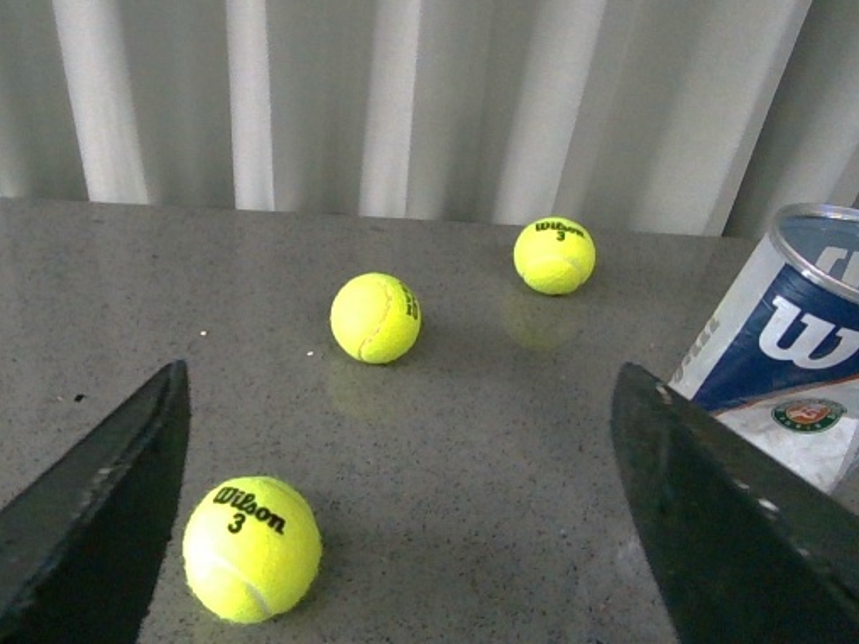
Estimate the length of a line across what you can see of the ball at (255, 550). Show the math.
Physical size ~ 6.7 cm
Endpoints: (183, 550), (320, 550)
Size in pixels = 320 - 183 = 137 px
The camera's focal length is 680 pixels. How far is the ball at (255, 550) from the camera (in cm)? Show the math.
Depth = focal length * physical size / size in pixels = 680 * 6.7 / 137 = 33.3 cm
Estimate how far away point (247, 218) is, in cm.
70.2
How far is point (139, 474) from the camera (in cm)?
8.0
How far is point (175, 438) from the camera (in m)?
0.095
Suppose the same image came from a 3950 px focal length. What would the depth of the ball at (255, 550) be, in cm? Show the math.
Depth = focal length * physical size / size in pixels = 3950 * 6.7 / 137 = 193.2 cm
